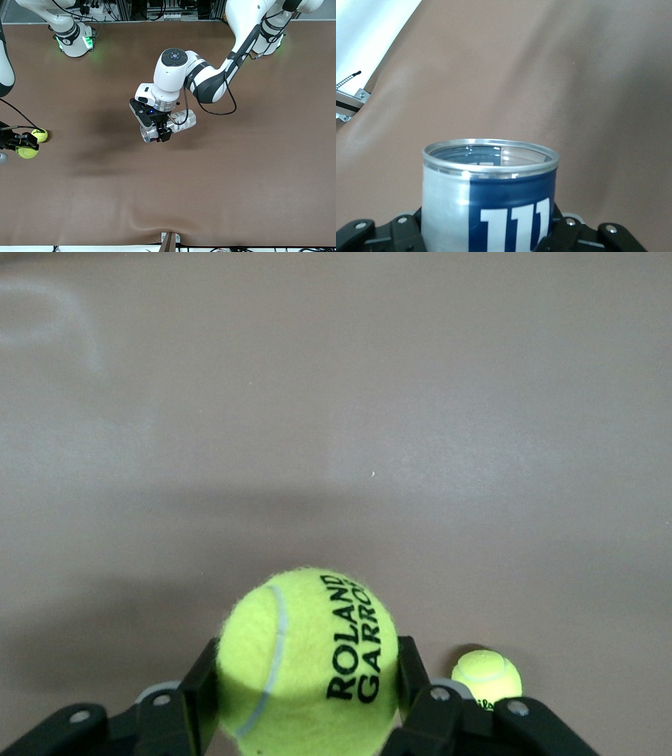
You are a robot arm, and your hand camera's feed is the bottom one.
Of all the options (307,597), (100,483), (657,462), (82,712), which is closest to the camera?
(82,712)

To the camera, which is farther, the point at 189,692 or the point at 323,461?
the point at 323,461

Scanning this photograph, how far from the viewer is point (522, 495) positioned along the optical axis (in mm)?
434

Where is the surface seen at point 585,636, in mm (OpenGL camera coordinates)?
(268, -141, -437)

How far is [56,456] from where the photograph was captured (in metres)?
0.48

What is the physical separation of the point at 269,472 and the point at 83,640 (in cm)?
31.2

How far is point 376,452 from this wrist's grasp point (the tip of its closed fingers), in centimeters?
31.0

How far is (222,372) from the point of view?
0.46 m

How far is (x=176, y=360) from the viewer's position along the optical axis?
45.9cm

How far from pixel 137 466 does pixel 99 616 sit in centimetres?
18.7

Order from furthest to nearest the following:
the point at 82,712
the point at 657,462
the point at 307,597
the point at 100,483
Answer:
1. the point at 100,483
2. the point at 657,462
3. the point at 307,597
4. the point at 82,712

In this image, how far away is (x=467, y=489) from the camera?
1.440 ft

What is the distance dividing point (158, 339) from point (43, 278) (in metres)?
0.16

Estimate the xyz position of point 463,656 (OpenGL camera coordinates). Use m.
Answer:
(0.134, -0.161, -0.434)

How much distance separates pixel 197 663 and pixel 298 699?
0.04 metres

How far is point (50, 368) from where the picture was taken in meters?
0.47

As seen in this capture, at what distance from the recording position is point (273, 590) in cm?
13.6

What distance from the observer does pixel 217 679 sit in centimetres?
13.4

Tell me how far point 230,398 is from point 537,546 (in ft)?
1.23

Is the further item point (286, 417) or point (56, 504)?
point (56, 504)

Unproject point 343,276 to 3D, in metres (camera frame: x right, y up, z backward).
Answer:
(0.005, 0.248, -0.436)

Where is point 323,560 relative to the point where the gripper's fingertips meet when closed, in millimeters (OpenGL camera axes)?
(-7, -1, -294)

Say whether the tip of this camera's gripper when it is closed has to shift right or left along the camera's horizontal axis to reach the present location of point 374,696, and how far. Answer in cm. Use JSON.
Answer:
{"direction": "right", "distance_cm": 2.2}

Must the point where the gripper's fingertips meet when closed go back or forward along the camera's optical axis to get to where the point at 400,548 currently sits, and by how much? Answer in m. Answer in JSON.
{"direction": "forward", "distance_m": 0.285}

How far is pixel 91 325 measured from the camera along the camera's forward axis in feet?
1.53

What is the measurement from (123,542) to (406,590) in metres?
0.34

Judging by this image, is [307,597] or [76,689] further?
[76,689]
